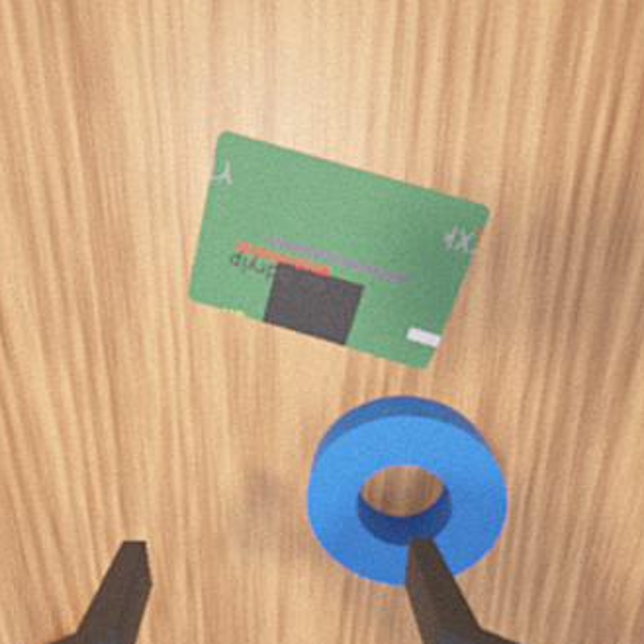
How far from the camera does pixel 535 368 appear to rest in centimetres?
17.7

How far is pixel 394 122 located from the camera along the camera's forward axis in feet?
0.541

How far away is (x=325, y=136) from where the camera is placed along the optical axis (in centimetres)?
16.7

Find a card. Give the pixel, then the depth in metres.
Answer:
[331,249], 0.172 metres

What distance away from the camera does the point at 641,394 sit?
176 mm

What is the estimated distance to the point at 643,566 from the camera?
0.189m

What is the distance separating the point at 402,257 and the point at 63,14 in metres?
0.124

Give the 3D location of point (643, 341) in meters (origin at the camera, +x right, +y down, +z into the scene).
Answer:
(0.100, 0.008, 0.173)

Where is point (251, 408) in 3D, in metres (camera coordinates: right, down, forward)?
(-0.026, 0.033, 0.187)

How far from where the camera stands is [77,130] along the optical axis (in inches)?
6.74

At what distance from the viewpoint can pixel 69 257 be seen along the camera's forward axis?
0.590 ft

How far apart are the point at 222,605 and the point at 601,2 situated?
0.240 meters

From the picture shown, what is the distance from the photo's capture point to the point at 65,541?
0.206m
